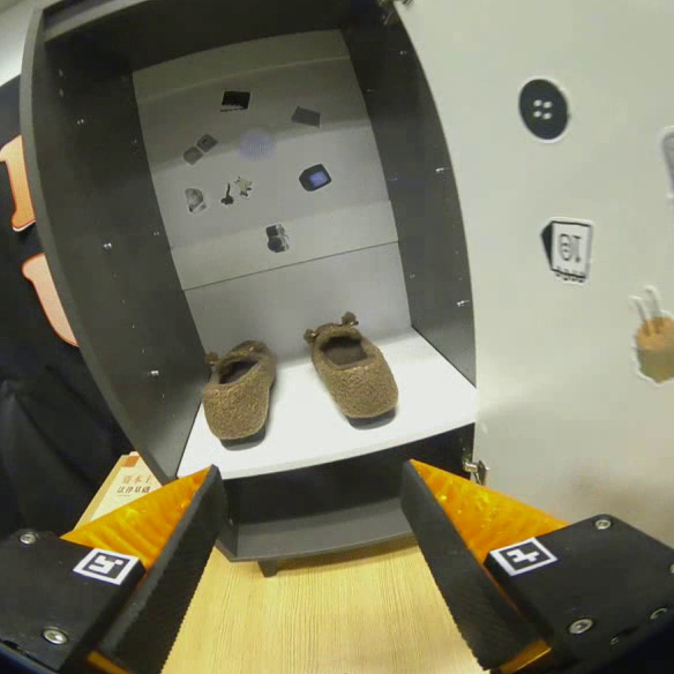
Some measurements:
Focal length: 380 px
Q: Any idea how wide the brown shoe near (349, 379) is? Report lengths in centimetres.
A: The true width of the brown shoe near (349, 379) is 6.9 centimetres.
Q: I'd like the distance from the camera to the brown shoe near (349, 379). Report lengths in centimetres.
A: Relative to the camera, the brown shoe near (349, 379) sits at a depth of 37.8 centimetres.
